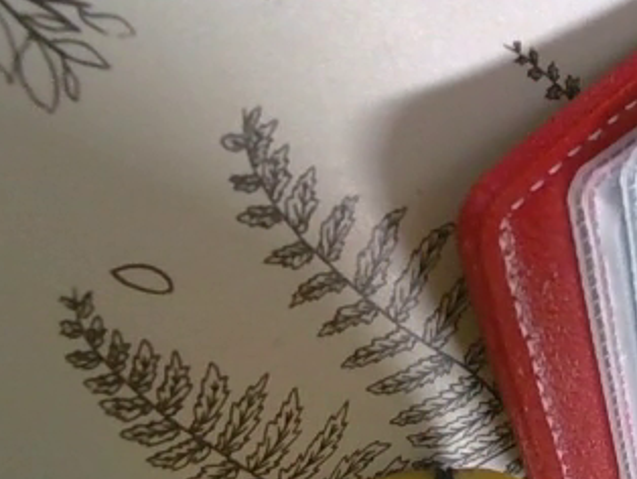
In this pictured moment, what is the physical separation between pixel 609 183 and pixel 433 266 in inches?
0.78

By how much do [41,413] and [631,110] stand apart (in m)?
0.062

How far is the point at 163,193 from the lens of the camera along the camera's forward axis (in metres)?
0.066

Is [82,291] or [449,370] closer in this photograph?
[82,291]

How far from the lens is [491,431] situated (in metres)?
0.095

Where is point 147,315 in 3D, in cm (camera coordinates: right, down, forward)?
(-1.4, 0.6, 6.9)

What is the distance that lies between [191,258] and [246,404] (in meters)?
0.017

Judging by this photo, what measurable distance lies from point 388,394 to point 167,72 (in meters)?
0.042

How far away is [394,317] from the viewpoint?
0.267 ft

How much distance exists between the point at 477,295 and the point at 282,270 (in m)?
0.021

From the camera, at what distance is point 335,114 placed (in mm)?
70

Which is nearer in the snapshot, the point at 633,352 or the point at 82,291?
the point at 82,291

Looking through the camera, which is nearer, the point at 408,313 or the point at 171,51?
the point at 171,51

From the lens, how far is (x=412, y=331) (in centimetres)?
8.3

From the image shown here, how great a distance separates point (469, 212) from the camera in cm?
7.7

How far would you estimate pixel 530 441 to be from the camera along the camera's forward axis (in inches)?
3.54

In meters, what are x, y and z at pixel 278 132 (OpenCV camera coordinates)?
(-0.003, -0.009, 0.068)

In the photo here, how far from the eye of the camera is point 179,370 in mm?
73

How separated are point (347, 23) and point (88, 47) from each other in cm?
2.1

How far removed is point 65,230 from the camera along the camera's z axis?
64 mm

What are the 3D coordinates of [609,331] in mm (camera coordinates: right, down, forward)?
(32, 10, 84)
